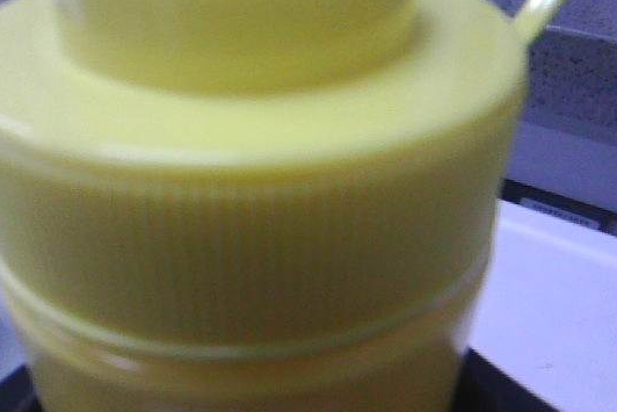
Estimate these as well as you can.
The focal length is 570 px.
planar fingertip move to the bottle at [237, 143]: 0.4 centimeters left and 6.0 centimeters up
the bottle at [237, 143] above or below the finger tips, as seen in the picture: above
